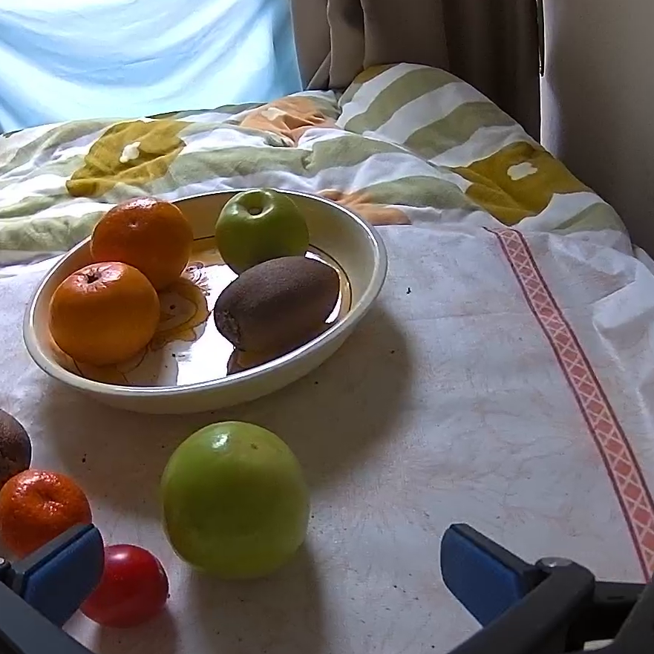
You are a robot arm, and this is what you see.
Q1. If the brown kiwi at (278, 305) were picked up and set down at the plate at (171, 389), which way would it have moved across the image: left or right?
(A) left
(B) right
A1. (A) left

Q2. Is the width of the green apple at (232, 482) larger than 7.4 cm?
(A) Yes
(B) No
A2. (B) No

Q3. Given the location of the brown kiwi at (278, 305), what camera-frame translation (left/right, up/down, forward/back) would bring the green apple at (232, 482) to it?
(A) right by 1.6 cm, then up by 6.9 cm, then forward by 7.7 cm
(B) right by 1.6 cm, then down by 6.9 cm, then forward by 7.7 cm
A3. (A) right by 1.6 cm, then up by 6.9 cm, then forward by 7.7 cm

